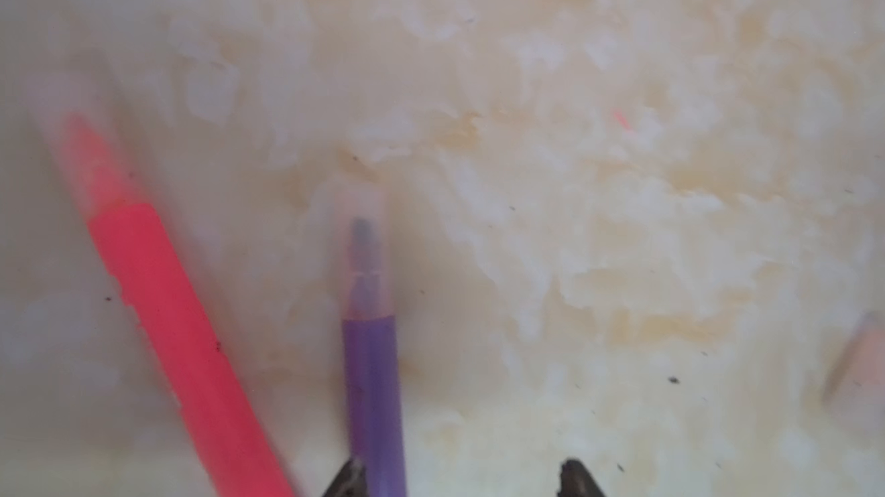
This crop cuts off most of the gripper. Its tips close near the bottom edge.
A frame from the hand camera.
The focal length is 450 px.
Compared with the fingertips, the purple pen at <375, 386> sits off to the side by 0.022 meters left.
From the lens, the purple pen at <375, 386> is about 0.123 meters away.
